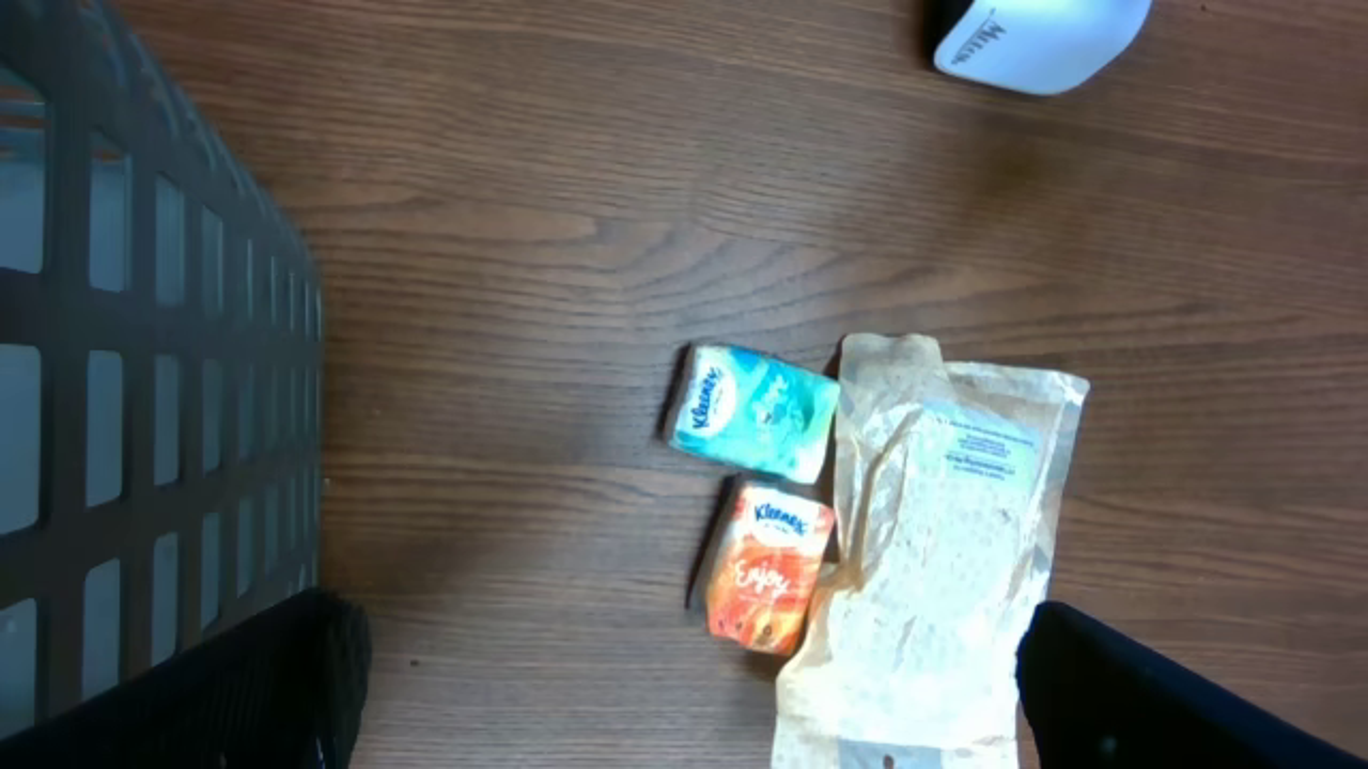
Teleop here, how wide is the orange pack located at (776, 526) so I can set the jaws? Use a full sentence.
A grasp on the orange pack located at (776, 526) requires a jaw opening of about 52mm.
real length of the teal pack located at (757, 404)? Use a full sentence.
Measured along its longest side, the teal pack located at (757, 404) is about 74mm.
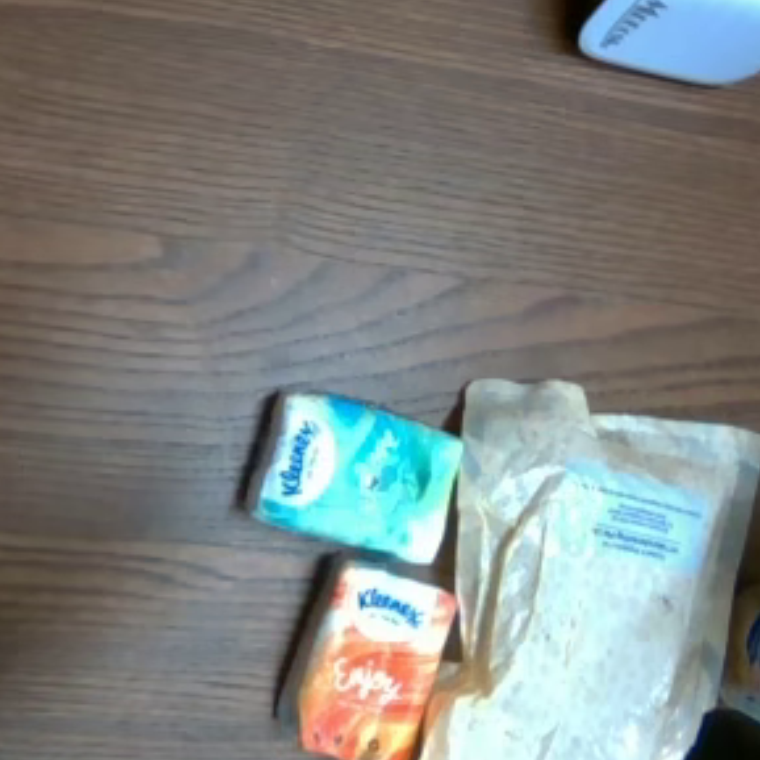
Teleop here, how wide is the teal tissue pack so I can set the jaws? Use a full sentence.
A grasp on the teal tissue pack requires a jaw opening of about 53mm.
real length of the teal tissue pack? Use a full sentence.
Measured along its longest side, the teal tissue pack is about 74mm.
